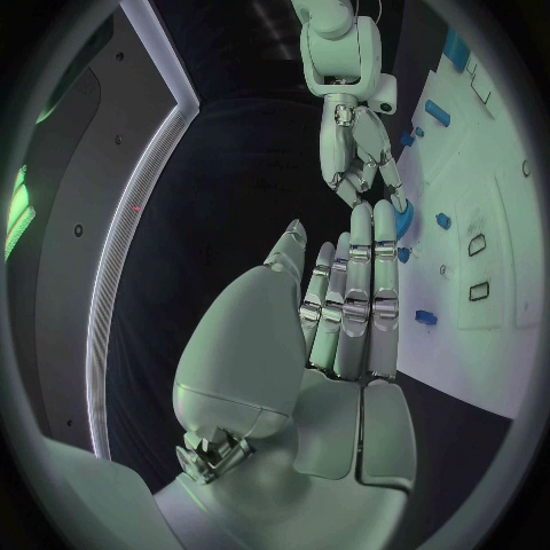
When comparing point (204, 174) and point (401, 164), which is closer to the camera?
point (401, 164)

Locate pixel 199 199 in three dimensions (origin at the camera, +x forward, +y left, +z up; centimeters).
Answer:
(79.0, 44.8, 34.9)

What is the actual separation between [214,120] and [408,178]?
1.273 meters

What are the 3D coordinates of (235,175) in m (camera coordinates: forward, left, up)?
(0.769, 0.233, 0.438)

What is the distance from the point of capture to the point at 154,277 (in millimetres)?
767

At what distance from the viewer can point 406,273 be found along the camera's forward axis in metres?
0.218

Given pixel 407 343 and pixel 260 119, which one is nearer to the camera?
pixel 407 343

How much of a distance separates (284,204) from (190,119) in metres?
1.178

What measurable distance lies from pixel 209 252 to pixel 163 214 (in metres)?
0.485

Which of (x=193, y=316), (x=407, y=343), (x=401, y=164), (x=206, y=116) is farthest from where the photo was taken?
(x=206, y=116)

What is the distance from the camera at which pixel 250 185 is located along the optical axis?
2.436 ft

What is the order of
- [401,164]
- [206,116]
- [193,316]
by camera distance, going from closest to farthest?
[401,164] < [193,316] < [206,116]

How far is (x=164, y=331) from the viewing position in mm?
700

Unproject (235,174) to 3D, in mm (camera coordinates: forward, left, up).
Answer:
(770, 234, 444)

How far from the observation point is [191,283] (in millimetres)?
717

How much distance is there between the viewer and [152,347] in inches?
27.44

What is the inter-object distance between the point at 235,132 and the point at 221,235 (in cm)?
59.6

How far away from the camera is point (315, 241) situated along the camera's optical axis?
2.121 ft

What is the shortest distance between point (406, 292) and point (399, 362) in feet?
0.313

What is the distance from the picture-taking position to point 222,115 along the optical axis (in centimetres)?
89.4

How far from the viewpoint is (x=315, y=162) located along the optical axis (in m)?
0.697

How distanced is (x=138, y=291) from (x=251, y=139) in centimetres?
106.0

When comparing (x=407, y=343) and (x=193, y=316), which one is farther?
(x=193, y=316)
